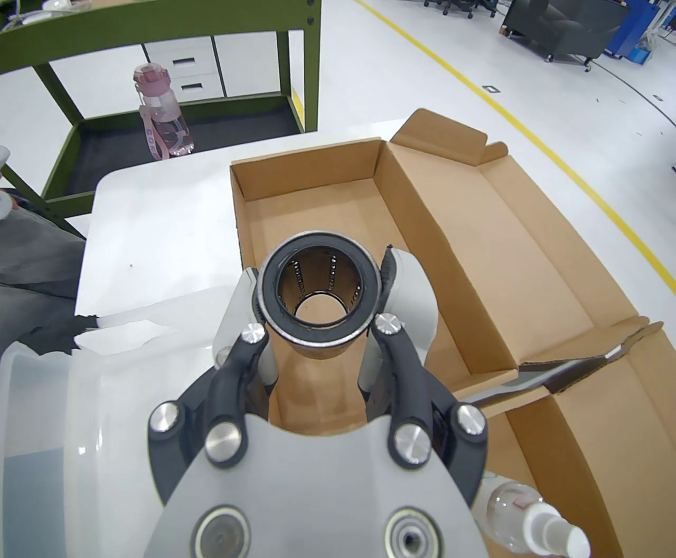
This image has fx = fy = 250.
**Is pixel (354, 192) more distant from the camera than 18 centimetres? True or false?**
true

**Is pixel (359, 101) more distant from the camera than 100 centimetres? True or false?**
true

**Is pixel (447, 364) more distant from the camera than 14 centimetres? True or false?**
true

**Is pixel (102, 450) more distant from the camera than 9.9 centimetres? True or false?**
true

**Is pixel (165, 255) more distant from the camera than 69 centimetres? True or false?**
false

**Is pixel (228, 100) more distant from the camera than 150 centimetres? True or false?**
false

